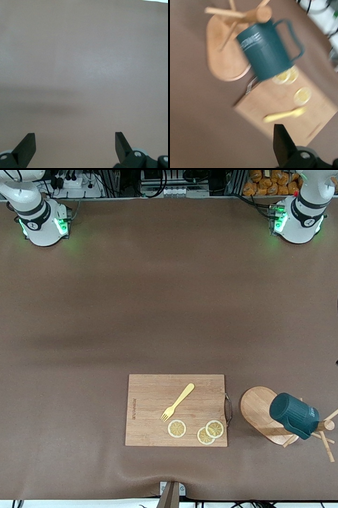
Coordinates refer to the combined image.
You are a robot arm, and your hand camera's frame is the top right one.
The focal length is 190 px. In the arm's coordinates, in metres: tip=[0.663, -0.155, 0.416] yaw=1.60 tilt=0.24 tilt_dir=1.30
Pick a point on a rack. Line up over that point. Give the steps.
Rack: at (224, 50)
Spot straight below the gripper: (196, 64)
Offset right in the image ≈ 0.086 m
Offset up in the image ≈ 0.040 m
Image right, in the arm's axes = (cos(yaw), sin(yaw)) = (cos(1.60), sin(1.60)) = (-0.029, 1.000)
Image up, in the arm's axes = (-sin(yaw), cos(yaw)) = (-1.000, -0.029)
Move = offset right × image right + offset up × image up = 0.086 × (-0.029, 1.000) + 0.040 × (-1.000, -0.029) = (-0.042, 0.085) m
New position = tip + move = (0.663, -0.155) + (-0.042, 0.085) = (0.621, -0.070) m
Distance to move = √((-0.042)² + 0.085²) = 0.095 m
Already lined up (within 0.02 m)? 0.095 ≥ 0.02, so no
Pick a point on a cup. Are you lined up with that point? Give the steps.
Cup: at (265, 50)
Spot straight below the gripper: (196, 64)
Offset right in the image ≈ 0.104 m
Offset up in the image ≈ 0.060 m
Image right, in the arm's axes = (cos(yaw), sin(yaw)) = (cos(1.60), sin(1.60)) = (-0.029, 1.000)
Image up, in the arm's axes = (-sin(yaw), cos(yaw)) = (-1.000, -0.029)
Move = offset right × image right + offset up × image up = 0.104 × (-0.029, 1.000) + 0.060 × (-1.000, -0.029) = (-0.063, 0.102) m
New position = tip + move = (0.663, -0.155) + (-0.063, 0.102) = (0.600, -0.053) m
Distance to move = √((-0.063)² + 0.102²) = 0.120 m
Lined up (within 0.02 m)? 0.120 ≥ 0.02, so no
